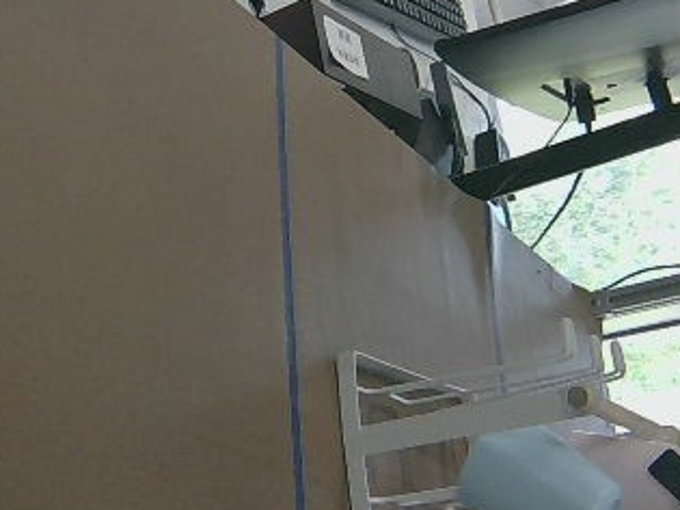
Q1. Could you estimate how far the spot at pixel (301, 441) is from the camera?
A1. Maybe 66.1 cm.

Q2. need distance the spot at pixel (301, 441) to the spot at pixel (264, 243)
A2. Roughly 13.5 cm in a straight line.

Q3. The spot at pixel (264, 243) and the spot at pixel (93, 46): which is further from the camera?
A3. The spot at pixel (264, 243) sits farther back.

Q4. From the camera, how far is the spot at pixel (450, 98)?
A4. It's 125.4 cm away.

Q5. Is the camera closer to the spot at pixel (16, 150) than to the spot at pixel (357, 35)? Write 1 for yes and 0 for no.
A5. 1

